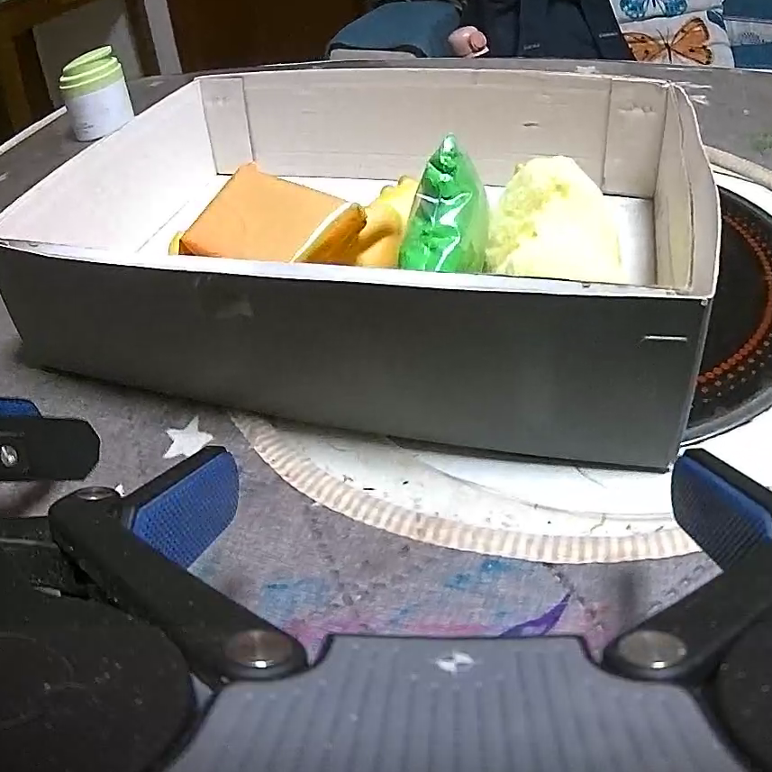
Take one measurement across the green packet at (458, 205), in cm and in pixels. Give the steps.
Real span ≈ 2.7 cm
Endpoints: (415, 200), (489, 210)
Span in pixels = sqrt((489 - 415)^2 + (210 - 200)^2) = 75 px
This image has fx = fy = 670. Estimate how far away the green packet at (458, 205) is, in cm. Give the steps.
Depth = focal length * real span / span in pixels = 670 * 2.7 / 75 = 24.1 cm
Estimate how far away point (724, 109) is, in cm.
46.3
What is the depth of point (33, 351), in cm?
26.5
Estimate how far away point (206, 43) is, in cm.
231.9
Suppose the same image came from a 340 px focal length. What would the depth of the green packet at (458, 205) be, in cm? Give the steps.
Depth = focal length * real span / span in pixels = 340 * 2.7 / 75 = 12.2 cm
